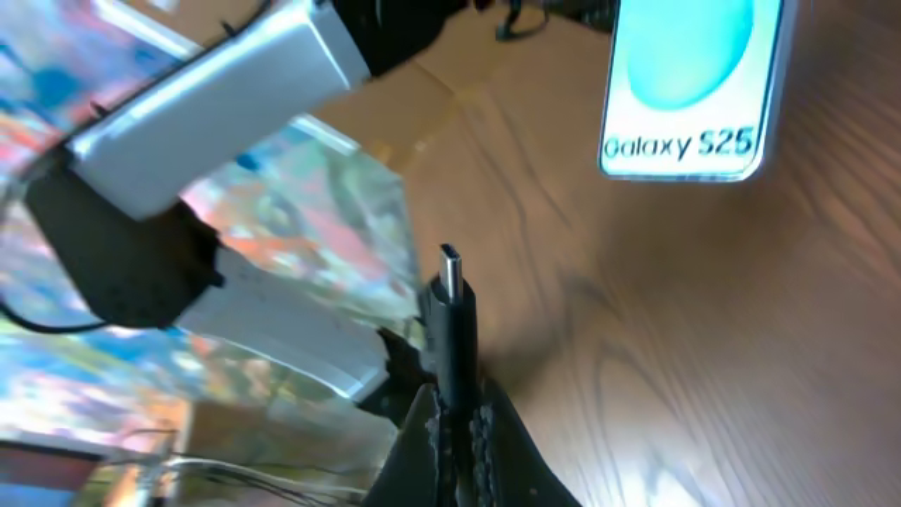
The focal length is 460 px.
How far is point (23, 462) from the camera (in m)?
1.16
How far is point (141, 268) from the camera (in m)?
0.29
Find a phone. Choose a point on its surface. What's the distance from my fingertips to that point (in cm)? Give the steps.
Where the fingertips would meet: pixel (445, 419), depth ≈ 9.5 cm
Phone: pixel (701, 49), depth ≈ 16.9 cm
Ahead = object depth − fingertip depth = 16.9 − 9.5 = 7.4 cm
Right of the fingertips ≈ 9.5 cm
Down from the fingertips ≈ -11.0 cm
Distance = √(ahead² + right² + down²) = √(7.4² + 9.5² + (-11.0)²) = 16.3 cm
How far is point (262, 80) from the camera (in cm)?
27.0
